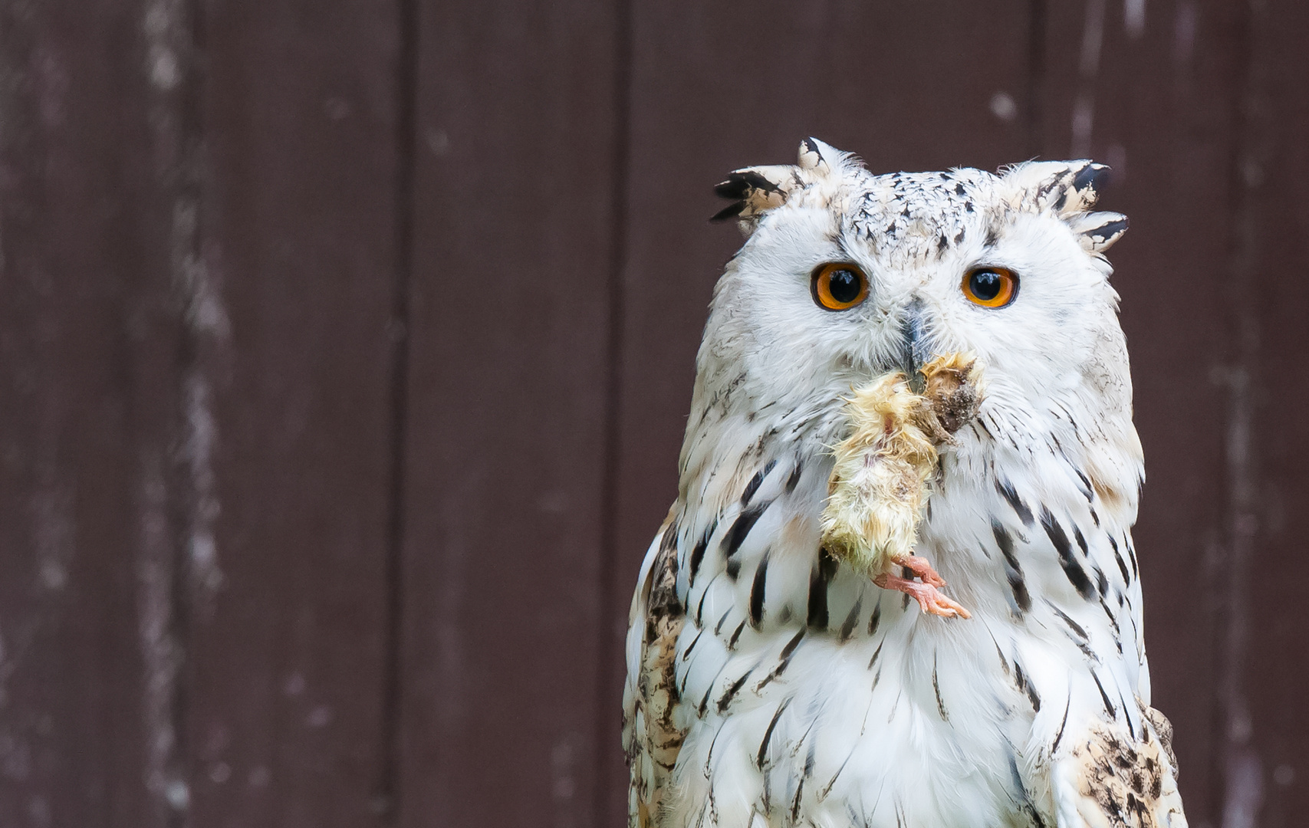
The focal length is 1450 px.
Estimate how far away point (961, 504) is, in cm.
63.5
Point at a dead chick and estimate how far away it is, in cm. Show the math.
Location: (896, 474)
Edges: (875, 581), (935, 359)
Size in the image = sqrt((935 - 875)^2 + (581 - 359)^2) = 230 px
True size: about 9.3 cm
Depth = focal length * true size / size in the image = 1450 * 9.3 / 230 = 58.6 cm
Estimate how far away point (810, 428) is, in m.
0.64
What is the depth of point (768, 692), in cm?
64.8
